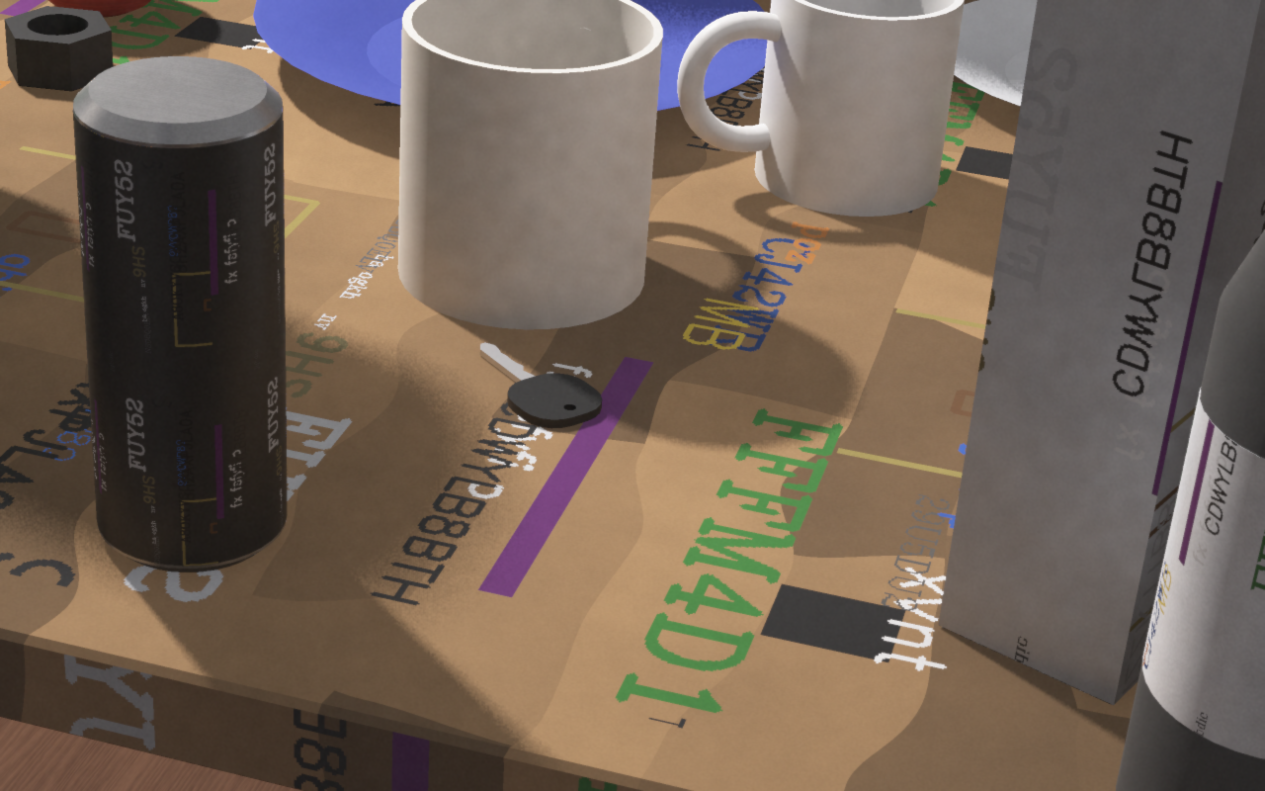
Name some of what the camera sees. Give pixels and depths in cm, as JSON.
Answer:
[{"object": "can", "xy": [184, 308], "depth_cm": 59.2}, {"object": "key", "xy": [546, 394], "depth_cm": 73.1}]

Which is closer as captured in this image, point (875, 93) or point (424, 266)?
point (424, 266)

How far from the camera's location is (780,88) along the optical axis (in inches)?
34.05

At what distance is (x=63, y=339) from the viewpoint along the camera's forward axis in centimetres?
74.8

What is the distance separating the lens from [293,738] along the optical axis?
0.595 metres

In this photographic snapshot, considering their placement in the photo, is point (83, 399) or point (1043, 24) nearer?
point (1043, 24)

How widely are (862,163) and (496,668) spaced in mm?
323

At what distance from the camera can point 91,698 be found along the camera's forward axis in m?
0.609

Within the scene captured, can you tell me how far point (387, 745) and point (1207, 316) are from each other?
0.231 m

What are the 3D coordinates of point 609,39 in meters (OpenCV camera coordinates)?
(-0.008, -0.124, 0.802)

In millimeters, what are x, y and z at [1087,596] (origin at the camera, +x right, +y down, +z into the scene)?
(119, 53, 602)

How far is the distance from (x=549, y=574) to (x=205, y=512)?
0.097 metres

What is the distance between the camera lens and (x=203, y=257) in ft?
1.924

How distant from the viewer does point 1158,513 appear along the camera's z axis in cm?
58.4

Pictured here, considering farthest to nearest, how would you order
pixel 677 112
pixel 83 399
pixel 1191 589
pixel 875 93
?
pixel 677 112 > pixel 875 93 > pixel 83 399 > pixel 1191 589

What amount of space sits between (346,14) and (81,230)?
0.417 m

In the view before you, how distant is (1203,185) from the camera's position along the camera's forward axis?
1.768ft

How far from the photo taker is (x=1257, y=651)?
51.8 centimetres
